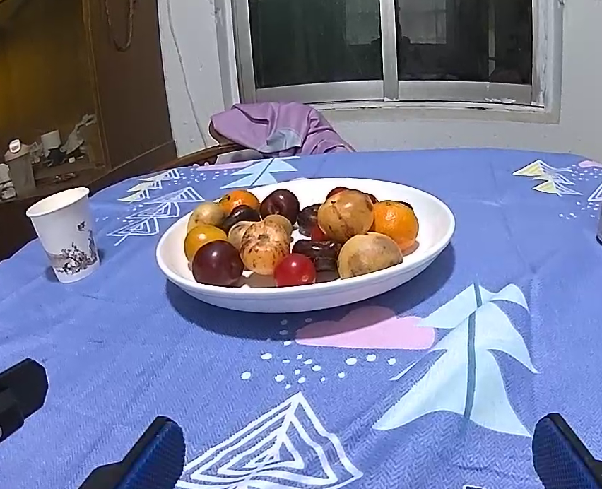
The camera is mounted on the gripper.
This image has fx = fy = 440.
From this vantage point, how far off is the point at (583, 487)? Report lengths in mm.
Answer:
66 millimeters.
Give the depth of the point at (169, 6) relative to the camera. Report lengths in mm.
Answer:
1392 millimeters.
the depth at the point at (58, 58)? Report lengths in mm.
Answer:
1448 millimeters.
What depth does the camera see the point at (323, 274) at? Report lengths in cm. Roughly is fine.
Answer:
34 centimeters.
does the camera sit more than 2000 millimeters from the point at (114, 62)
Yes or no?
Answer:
No.
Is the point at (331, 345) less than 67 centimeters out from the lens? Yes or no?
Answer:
Yes.
